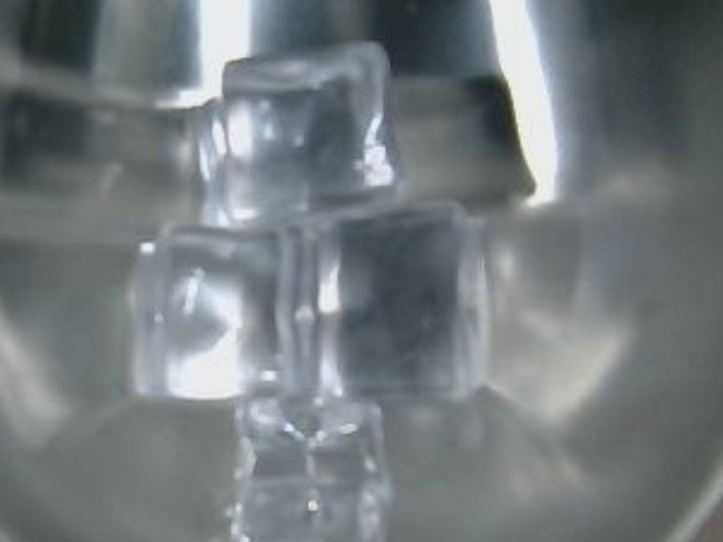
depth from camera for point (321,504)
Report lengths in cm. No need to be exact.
13 cm
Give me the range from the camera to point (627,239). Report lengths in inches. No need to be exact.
6 in
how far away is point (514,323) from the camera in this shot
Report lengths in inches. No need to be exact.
6 in
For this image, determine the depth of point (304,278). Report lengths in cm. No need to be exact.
14 cm
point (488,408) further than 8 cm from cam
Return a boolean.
true
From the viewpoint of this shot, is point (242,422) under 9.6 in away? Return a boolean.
true
